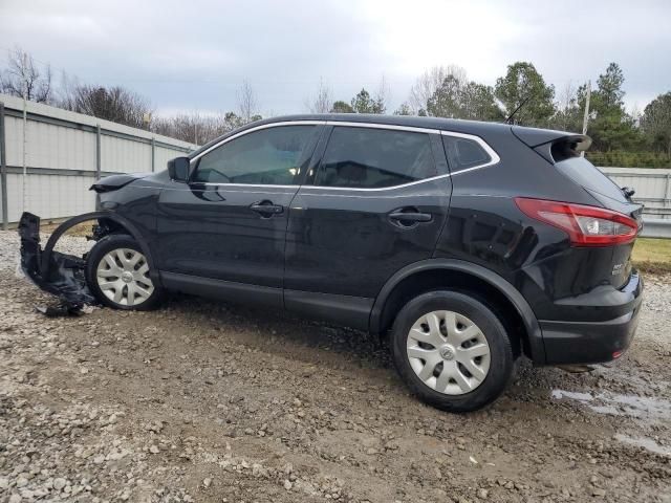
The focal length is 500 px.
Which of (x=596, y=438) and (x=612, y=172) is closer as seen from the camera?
(x=596, y=438)

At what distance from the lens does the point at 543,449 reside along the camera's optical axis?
9.62 feet

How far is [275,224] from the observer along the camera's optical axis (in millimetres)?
3711

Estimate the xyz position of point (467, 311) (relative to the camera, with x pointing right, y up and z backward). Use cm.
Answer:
(82, -37, -311)

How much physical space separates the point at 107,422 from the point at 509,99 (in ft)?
107

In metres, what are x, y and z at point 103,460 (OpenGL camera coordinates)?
(-1.15, -1.03, -2.47)

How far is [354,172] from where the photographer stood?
3555 mm

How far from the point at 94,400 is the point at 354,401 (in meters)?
1.62

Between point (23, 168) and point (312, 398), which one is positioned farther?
point (23, 168)

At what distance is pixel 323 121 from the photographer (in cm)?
382

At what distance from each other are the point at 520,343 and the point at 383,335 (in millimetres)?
965

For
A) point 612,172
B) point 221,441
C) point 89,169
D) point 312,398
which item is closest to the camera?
point 221,441

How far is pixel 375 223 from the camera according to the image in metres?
3.34

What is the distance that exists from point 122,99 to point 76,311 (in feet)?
128

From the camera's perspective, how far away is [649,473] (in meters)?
2.71

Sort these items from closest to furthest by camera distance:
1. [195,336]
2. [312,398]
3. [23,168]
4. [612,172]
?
[312,398] < [195,336] < [23,168] < [612,172]

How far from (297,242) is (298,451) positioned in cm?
147

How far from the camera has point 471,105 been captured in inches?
1218

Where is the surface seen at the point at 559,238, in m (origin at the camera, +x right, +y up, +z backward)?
(1.28, 0.08, -2.87)

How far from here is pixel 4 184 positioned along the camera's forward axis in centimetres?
977

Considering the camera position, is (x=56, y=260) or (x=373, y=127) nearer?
(x=373, y=127)

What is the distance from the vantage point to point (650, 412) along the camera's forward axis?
3490 millimetres

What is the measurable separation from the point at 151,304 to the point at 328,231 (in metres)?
2.02
